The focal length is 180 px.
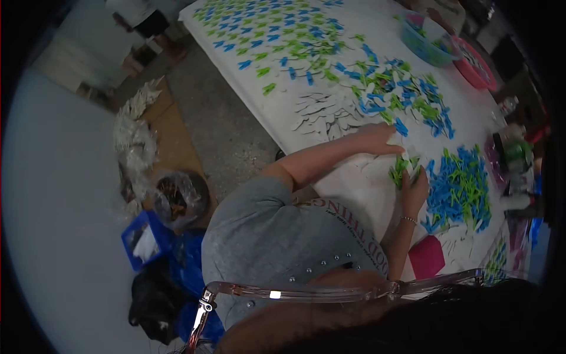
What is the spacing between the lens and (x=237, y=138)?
133.1cm

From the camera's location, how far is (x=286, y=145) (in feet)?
1.717

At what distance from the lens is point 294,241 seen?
21.6 centimetres

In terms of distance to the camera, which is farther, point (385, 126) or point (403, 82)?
point (403, 82)

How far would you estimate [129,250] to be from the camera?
115.5 cm

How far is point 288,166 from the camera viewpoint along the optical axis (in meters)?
0.384

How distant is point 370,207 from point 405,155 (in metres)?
0.179

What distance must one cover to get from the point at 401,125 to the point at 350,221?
1.188ft

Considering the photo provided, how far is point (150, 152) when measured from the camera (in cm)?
145.4

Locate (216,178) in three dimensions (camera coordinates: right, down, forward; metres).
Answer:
(-0.480, -0.026, 1.334)

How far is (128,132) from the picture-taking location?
1.593 m

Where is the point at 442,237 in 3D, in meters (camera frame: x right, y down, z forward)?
(0.508, 0.174, 0.372)

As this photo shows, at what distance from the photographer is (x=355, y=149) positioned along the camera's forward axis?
14.54 inches

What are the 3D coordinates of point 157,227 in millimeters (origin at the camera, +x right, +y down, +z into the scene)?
(-971, 366, 1176)

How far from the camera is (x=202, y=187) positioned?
3.971 ft

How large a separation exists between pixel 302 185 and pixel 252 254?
0.817 ft

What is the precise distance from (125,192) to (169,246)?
936 mm

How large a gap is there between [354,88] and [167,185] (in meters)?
1.446

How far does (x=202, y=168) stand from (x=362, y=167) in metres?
1.248
